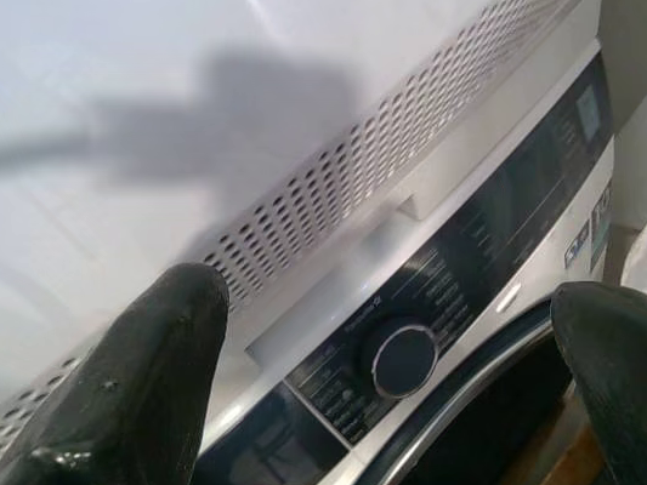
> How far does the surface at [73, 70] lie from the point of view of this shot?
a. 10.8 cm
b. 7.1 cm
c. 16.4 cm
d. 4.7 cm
a
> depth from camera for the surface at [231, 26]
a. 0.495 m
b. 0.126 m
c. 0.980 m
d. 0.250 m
b
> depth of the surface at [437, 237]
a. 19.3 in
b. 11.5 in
b
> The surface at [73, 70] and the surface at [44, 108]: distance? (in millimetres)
10 mm
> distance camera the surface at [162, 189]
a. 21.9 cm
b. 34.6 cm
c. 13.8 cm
c
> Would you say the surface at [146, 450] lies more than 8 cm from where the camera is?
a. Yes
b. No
b
